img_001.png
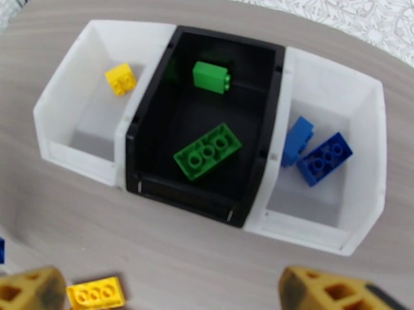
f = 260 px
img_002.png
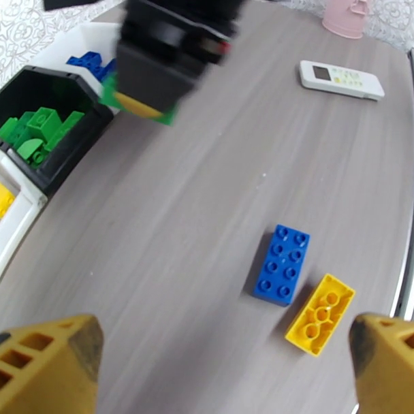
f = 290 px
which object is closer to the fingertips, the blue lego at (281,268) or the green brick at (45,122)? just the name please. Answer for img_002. the blue lego
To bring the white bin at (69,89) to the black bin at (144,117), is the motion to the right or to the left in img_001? right
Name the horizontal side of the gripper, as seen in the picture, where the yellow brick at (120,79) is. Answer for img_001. left
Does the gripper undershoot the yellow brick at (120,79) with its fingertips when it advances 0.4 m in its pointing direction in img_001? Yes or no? no
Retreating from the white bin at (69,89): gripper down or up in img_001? down
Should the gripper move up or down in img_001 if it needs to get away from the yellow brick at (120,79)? down
